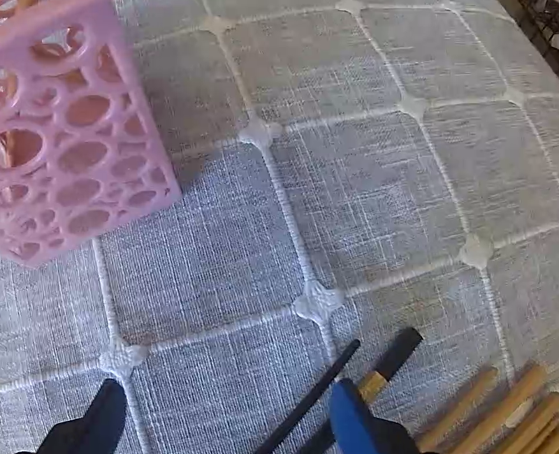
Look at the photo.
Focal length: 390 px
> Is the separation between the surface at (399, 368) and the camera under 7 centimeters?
nope
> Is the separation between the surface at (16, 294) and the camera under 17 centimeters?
yep
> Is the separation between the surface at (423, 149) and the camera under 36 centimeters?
yep
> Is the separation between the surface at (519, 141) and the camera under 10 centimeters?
nope
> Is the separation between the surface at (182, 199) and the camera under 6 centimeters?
nope
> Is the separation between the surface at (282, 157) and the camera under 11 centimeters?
nope
